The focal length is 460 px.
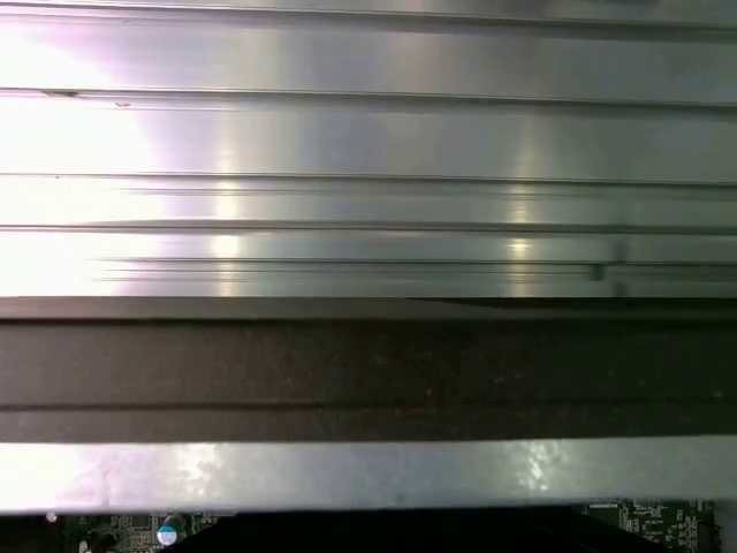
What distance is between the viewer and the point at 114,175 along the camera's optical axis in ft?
0.697

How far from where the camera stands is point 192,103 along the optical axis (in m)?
0.211

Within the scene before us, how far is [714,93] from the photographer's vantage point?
21.8 centimetres

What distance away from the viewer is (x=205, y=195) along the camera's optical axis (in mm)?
216

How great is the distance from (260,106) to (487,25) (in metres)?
0.114

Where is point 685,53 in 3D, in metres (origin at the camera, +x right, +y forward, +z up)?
(0.153, 0.217, 0.110)

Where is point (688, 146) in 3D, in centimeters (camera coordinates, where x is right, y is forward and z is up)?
(15.5, 21.8, 6.6)

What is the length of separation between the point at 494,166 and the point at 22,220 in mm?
224

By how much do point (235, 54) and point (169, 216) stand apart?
0.267 feet

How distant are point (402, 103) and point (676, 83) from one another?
13.3cm

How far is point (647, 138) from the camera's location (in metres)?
0.217

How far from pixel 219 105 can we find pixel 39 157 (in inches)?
3.40

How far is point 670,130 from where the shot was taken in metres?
0.217

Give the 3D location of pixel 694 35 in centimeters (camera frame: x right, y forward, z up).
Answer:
(15.7, 21.7, 11.9)

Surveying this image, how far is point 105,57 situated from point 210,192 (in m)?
0.077

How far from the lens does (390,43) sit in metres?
0.213

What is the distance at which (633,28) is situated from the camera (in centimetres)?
21.6

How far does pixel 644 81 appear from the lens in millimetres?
217
